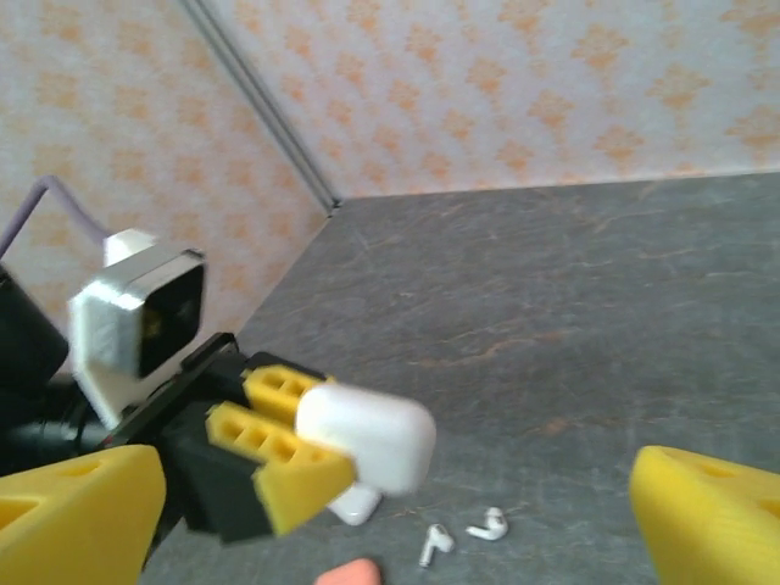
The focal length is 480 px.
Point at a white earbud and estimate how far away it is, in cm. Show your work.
Pixel: (496, 527)
Opposite edges: (479, 538), (503, 515)
Size in pixels = sqrt((503 - 479)**2 + (538 - 515)**2) = 33 px
Real size ~ 2.6 cm
Distance from the camera = focal length * real size / size in pixels = 480 * 2.6 / 33 = 37.8 cm
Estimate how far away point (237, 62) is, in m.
0.813
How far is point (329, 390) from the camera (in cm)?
20.4
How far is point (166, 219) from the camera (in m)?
0.769
